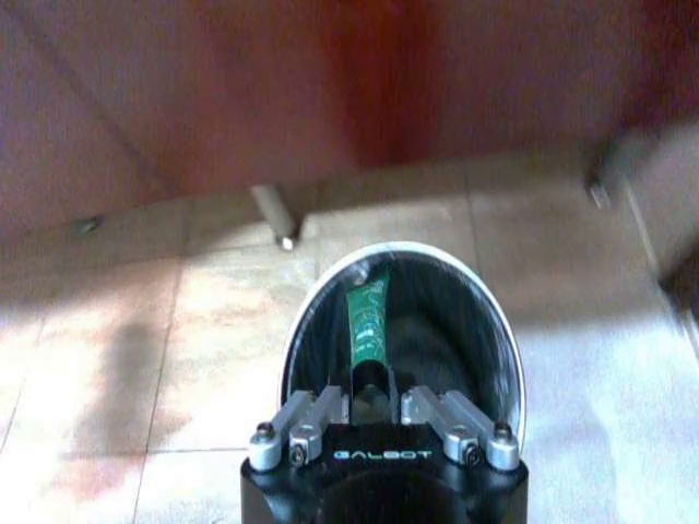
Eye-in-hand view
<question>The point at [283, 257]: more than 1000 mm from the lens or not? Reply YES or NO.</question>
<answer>NO.</answer>
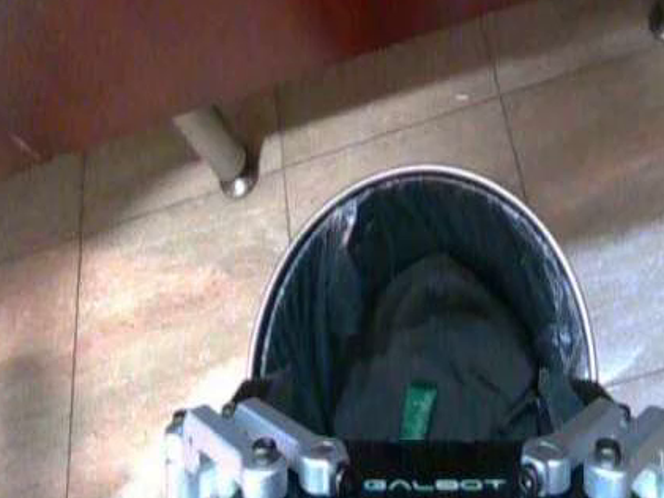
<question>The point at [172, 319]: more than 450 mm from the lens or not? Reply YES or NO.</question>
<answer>YES.</answer>
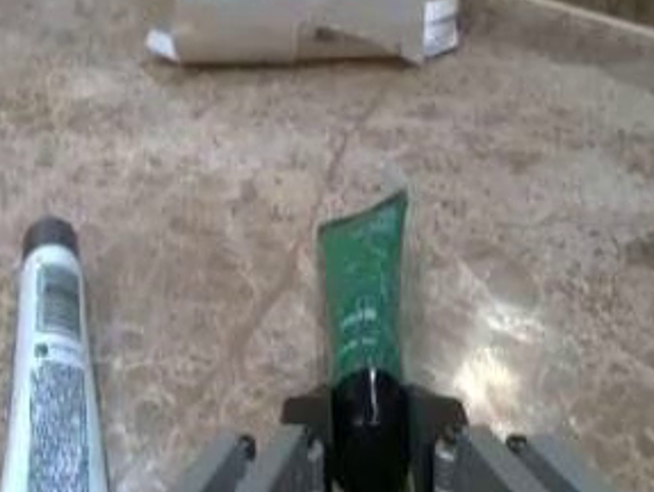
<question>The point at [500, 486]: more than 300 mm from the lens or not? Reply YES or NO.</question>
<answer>NO.</answer>
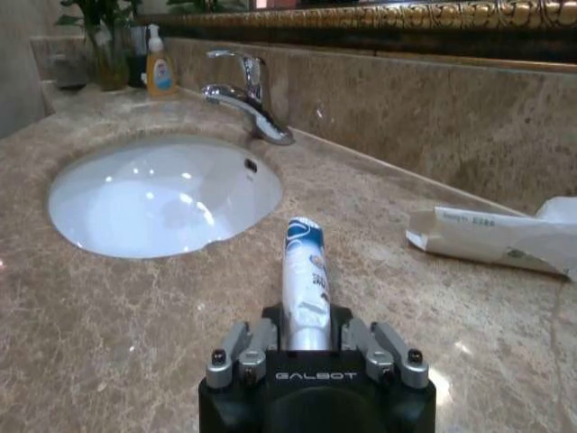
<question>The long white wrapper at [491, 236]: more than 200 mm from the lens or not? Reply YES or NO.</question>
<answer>YES.</answer>
